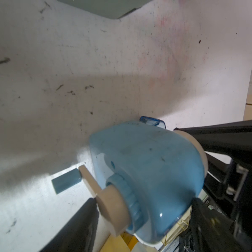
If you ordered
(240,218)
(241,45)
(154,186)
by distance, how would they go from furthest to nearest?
(241,45) → (240,218) → (154,186)

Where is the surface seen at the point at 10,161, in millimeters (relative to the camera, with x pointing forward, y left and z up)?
(103, 75, -22)

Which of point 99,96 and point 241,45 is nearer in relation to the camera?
point 99,96

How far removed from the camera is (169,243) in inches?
11.08

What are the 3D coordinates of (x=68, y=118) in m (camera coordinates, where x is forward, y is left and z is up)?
(0.118, 0.044, 0.005)

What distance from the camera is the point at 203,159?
96 mm

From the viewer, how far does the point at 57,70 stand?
0.107 metres

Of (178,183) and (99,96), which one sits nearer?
(178,183)

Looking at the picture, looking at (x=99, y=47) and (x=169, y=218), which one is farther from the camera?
(x=99, y=47)

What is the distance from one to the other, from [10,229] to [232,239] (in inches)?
5.56

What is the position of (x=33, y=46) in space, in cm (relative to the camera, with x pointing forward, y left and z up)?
(9.7, 5.7, 4.7)

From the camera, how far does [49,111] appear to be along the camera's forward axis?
10.9 cm

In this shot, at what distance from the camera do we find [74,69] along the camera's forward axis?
11.2 centimetres

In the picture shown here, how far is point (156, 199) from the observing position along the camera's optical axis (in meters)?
0.071

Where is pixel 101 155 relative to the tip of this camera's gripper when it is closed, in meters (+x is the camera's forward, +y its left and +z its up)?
(0.013, 0.030, 0.030)

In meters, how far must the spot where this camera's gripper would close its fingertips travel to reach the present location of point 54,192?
0.076

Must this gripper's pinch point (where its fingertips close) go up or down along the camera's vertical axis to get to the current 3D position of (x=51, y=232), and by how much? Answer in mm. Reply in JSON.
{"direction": "down", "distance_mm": 35}

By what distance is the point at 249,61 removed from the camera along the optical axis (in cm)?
33.6

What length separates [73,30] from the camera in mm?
106

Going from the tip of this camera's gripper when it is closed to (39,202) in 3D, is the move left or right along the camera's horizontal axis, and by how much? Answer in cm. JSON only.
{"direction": "left", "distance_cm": 7.9}

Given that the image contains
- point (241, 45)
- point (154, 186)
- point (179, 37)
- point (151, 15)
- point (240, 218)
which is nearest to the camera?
point (154, 186)

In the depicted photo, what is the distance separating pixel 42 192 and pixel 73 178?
2.6 cm

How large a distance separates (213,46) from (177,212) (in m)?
0.251

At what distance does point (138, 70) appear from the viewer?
0.144 m

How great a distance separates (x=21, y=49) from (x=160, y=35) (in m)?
0.126

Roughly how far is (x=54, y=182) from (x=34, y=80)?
0.068m

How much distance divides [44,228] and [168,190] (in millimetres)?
112
